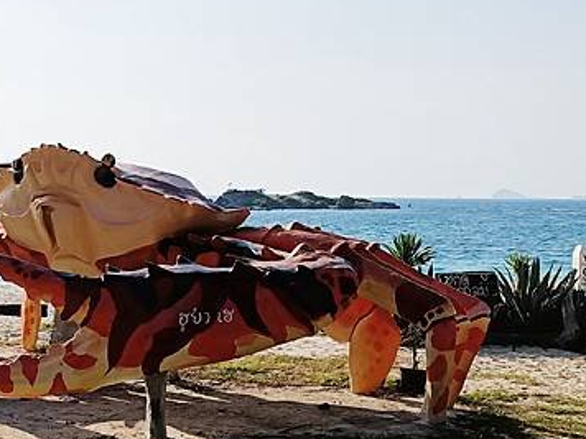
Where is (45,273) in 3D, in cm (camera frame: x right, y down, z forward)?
(-177, 39, 725)

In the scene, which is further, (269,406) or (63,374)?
(269,406)

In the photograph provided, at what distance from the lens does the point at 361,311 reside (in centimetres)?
1136

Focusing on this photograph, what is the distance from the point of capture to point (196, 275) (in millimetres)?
8003

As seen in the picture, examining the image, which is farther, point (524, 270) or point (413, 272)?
point (524, 270)

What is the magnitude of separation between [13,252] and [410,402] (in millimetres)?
4908

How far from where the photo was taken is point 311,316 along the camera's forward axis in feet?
27.8

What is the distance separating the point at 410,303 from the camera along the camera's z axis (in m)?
9.94

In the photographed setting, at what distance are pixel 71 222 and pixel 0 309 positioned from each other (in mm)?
6465

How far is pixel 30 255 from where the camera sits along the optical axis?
37.2ft

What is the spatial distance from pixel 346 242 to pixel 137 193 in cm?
209

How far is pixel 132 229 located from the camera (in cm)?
979

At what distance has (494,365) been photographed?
1463cm

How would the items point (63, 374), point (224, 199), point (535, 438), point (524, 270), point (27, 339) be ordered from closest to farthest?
1. point (63, 374)
2. point (535, 438)
3. point (224, 199)
4. point (27, 339)
5. point (524, 270)

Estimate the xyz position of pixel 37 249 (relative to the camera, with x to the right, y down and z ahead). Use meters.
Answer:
(-2.62, 0.30, 10.39)

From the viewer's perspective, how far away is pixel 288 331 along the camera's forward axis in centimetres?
836

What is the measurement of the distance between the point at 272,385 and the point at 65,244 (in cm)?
389

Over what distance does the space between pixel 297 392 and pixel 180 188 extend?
3257 millimetres

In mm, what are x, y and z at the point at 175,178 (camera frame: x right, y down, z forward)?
(-1248, -436, 10809)

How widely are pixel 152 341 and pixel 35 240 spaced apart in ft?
9.91

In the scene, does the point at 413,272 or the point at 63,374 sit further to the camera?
the point at 413,272

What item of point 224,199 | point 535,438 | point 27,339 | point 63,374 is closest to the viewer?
point 63,374

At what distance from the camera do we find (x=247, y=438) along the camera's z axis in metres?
9.68
